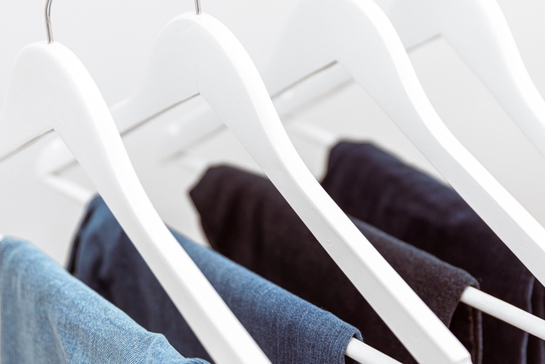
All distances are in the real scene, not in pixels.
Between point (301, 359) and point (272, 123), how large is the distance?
16 cm

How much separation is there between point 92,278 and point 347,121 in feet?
1.41

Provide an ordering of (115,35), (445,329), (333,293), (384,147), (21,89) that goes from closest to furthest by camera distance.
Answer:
(445,329) < (21,89) < (333,293) < (115,35) < (384,147)

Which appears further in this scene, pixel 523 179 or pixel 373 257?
pixel 523 179

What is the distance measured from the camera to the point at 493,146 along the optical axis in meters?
1.06

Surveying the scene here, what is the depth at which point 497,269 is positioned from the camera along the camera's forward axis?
60 centimetres

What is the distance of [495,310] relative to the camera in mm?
486

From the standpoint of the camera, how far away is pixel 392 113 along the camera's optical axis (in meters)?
0.50

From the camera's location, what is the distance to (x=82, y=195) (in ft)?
2.31

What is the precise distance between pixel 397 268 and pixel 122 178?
0.80 ft

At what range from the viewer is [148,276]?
690mm

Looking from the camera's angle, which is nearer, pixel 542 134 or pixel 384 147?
pixel 542 134

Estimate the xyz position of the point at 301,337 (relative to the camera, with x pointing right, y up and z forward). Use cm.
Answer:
(2, -10, 50)

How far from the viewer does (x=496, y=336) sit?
61 cm

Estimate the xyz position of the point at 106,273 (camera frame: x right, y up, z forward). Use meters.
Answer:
(-0.16, -0.09, 0.72)

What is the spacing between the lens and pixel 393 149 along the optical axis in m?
1.04

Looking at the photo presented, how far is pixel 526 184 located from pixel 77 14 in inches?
25.4

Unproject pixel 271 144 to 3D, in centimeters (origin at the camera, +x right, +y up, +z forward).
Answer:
(0, 2, 44)

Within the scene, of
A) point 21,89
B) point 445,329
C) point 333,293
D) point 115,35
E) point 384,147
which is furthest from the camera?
point 384,147

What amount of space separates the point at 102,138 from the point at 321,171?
630 mm

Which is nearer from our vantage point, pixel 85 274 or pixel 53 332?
pixel 53 332

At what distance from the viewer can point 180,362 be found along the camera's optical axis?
42 cm

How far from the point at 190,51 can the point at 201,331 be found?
0.60 ft
